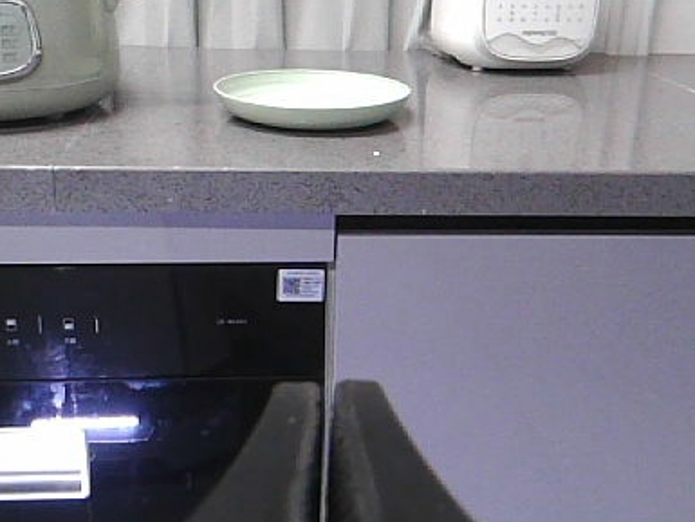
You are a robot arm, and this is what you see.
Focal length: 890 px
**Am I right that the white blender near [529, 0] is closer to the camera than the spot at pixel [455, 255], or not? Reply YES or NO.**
NO

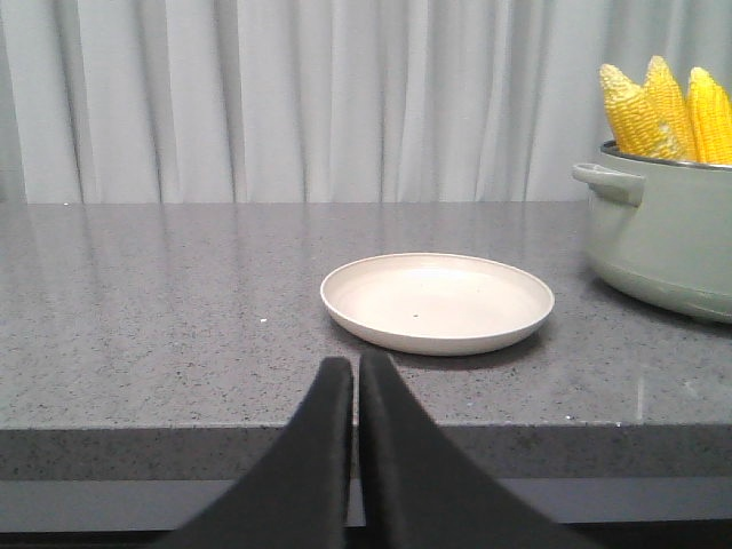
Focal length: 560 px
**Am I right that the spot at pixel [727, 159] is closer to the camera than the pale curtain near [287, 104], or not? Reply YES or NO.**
YES

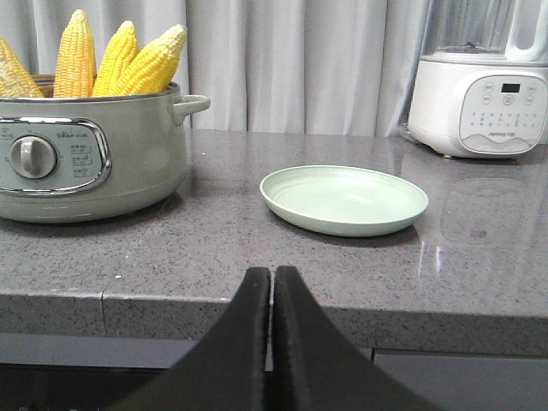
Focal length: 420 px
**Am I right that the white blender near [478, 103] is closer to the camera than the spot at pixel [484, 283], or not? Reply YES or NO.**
NO

